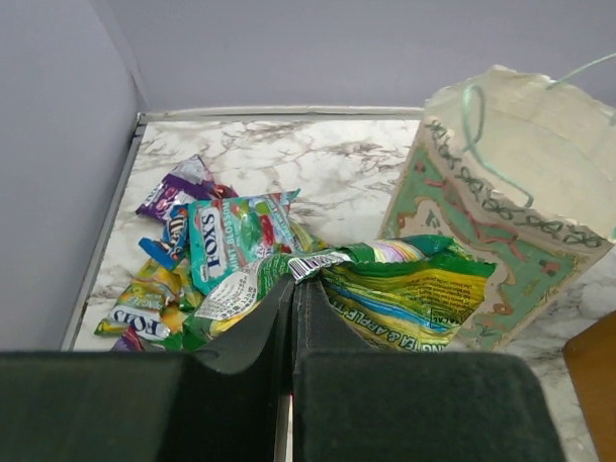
[request] how about the snacks located at (233, 237), is it farther than 23 cm from the camera
(yes/no)
[reply] yes
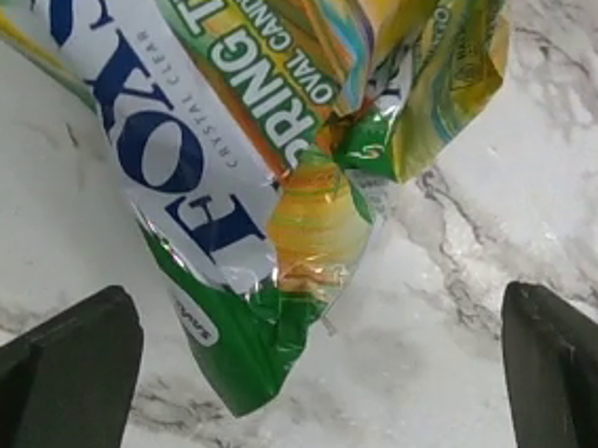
[request] how about the green packet located at (265, 62), is it farther than 38 cm from the camera
(yes/no)
[reply] no
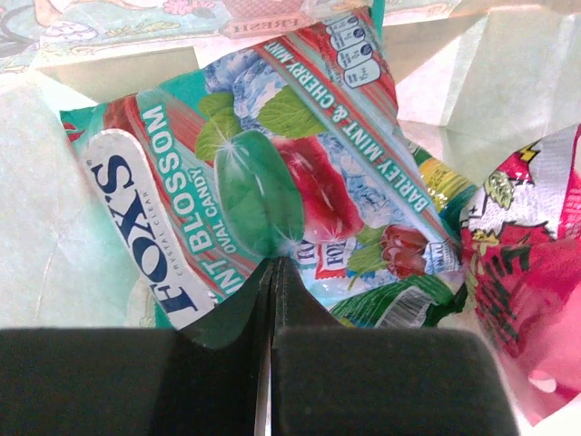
[request] how about the point at (255, 302), is it farther than 5 cm from the camera
(yes/no)
[reply] yes
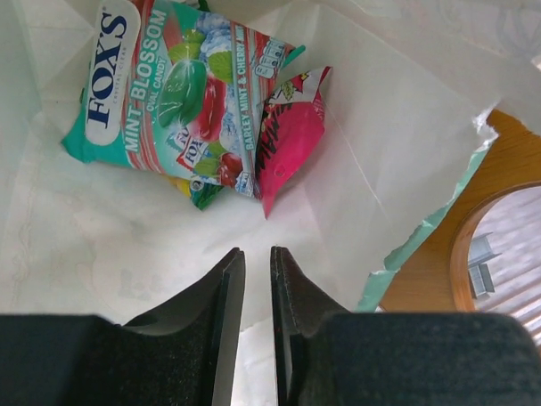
[request] how about the point at (318, 120), is it farther than 40 cm from the camera
(yes/no)
[reply] no
